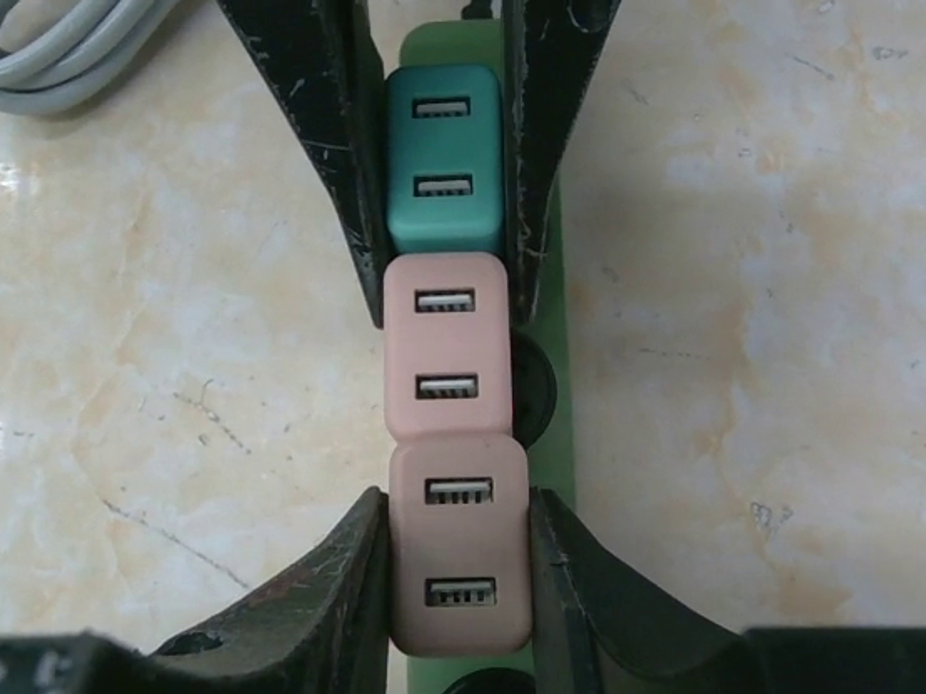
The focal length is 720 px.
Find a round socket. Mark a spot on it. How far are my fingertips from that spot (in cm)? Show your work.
Where the fingertips would meet: at (470, 505), depth ≈ 14.9 cm
Round socket: at (534, 379), depth ≈ 18.7 cm
Forward = object depth - fingertip depth = 18.7 - 14.9 = 3.8 cm
Right of the fingertips ≈ 1.6 cm
Down from the fingertips ≈ -2.7 cm
Straight-line distance = √(forward² + right² + down²) = √(3.8² + 1.6² + (-2.7)²) = 4.9 cm
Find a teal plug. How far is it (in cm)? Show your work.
Location: (446, 129)
Edge pixels: (445, 65), (445, 251)
Size in pixels = 251 - 65 = 186 px
True size ≈ 4.1 cm
Distance = focal length × true size / size in pixels = 720 × 4.1 / 186 = 15.9 cm
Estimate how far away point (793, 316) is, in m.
0.221
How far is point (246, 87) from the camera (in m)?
0.244
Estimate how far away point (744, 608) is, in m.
0.209
